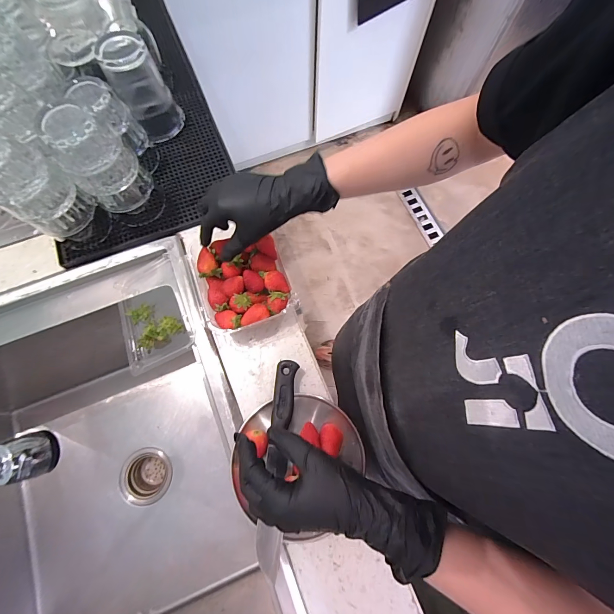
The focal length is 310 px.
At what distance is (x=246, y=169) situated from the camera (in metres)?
1.363

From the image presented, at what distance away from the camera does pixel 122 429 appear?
67.8cm

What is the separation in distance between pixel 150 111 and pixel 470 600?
0.748m

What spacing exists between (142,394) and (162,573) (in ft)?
1.130

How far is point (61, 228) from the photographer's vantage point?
1.398 ft

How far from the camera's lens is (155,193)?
503 millimetres

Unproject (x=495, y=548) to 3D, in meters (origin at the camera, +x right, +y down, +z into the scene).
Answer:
(0.150, 0.192, 0.249)

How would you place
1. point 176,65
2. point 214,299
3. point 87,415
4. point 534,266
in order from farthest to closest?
point 87,415 > point 176,65 > point 214,299 > point 534,266

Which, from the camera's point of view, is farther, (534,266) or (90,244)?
(90,244)

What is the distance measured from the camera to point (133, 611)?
1.916 feet

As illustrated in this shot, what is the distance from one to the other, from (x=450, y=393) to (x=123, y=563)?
734 mm

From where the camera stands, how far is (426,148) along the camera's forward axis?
324mm

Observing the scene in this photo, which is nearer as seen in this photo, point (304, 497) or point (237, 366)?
point (304, 497)

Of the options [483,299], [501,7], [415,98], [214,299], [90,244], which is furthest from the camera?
[415,98]

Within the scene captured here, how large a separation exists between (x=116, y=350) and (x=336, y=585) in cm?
54.3

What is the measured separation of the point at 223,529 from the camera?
24.68 inches

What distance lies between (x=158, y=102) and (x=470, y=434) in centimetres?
65.7

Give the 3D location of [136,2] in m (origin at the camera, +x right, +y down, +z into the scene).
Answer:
(-0.338, -0.603, 0.620)

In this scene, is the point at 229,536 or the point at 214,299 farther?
the point at 229,536

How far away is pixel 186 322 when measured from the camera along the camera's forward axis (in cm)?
47.0

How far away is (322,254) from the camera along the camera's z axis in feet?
4.320

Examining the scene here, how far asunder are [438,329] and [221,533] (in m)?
0.628

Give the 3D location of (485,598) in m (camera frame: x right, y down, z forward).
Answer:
(0.134, 0.218, 0.234)
